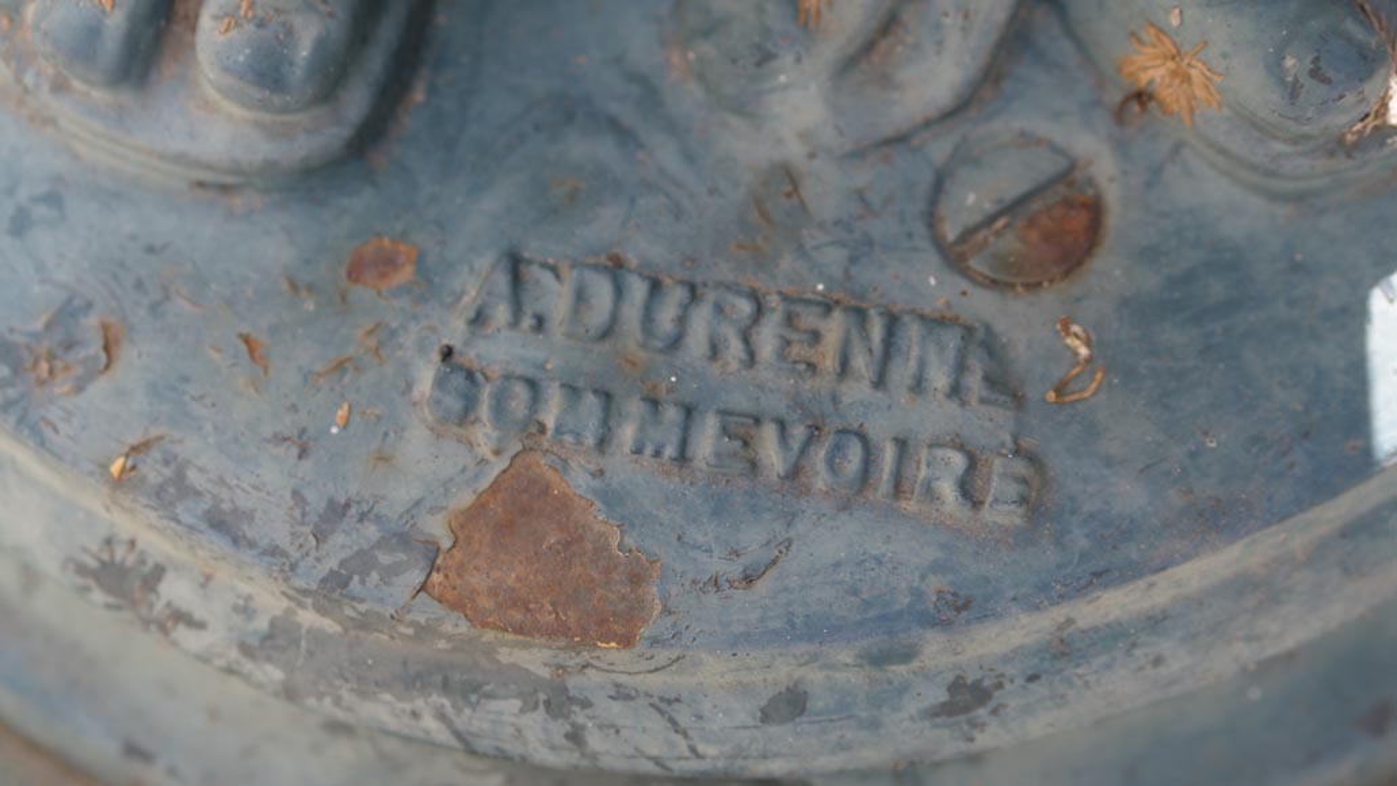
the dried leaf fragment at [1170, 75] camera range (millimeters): 309
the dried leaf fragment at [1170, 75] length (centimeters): 1.8
